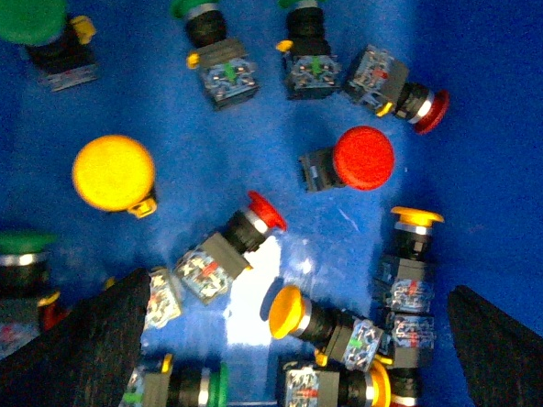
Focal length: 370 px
the point at <68, 347> camera distance = 7.0 cm
the point at <118, 126> depth estimate = 25.1 cm
estimated depth of the point at <366, 322> = 25.2 cm
